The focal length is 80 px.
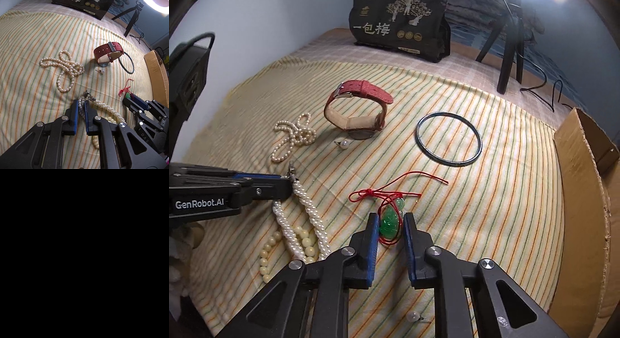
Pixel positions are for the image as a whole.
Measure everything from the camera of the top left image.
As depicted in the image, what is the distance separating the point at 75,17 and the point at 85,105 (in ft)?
0.806

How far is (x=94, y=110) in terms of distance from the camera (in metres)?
0.096

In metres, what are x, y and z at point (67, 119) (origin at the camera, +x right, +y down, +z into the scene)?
(-0.017, 0.035, 0.074)

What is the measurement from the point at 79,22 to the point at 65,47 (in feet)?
0.358

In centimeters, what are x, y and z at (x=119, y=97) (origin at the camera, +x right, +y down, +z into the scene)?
(7.1, 2.6, 15.1)

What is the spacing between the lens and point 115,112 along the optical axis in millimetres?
133

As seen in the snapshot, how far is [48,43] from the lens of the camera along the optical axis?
12.3 centimetres

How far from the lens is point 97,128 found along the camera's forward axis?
0.068m

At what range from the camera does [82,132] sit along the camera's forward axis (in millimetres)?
110

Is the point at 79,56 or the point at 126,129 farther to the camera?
the point at 79,56

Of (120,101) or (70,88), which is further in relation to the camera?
(120,101)

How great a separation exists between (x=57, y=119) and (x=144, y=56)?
15.19 inches

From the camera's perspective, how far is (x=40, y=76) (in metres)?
0.106

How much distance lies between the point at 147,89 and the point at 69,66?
10.19 inches

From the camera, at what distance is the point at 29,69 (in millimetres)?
101

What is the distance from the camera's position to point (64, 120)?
0.237ft

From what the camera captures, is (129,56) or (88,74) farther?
(129,56)

